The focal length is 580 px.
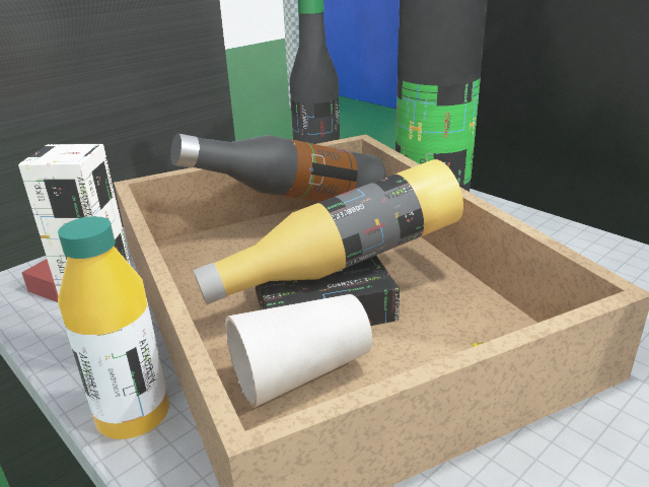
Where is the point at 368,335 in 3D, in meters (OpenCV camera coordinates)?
(0.032, 0.066, 0.420)

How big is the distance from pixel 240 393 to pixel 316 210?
155mm

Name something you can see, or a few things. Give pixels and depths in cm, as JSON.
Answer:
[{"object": "cup", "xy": [295, 344], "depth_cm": 39.4}, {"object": "bottle", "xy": [341, 231], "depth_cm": 46.7}]

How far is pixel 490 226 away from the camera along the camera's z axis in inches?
20.36

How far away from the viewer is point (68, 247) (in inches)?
13.32

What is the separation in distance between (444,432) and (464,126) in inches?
14.32

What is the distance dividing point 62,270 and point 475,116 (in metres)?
0.44

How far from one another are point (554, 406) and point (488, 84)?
1.939 ft

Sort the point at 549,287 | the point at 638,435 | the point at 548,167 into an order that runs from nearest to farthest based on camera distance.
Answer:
the point at 638,435 < the point at 549,287 < the point at 548,167

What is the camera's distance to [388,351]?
464 mm

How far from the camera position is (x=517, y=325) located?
488 millimetres

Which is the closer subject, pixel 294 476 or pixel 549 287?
pixel 294 476

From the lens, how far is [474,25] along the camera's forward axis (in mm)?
571

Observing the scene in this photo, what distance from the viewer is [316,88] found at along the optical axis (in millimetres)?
689

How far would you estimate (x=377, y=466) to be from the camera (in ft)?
1.12

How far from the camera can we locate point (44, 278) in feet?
1.78

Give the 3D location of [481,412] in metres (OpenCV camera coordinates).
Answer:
(0.098, 0.106, 0.365)

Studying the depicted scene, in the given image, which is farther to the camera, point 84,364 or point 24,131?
point 24,131
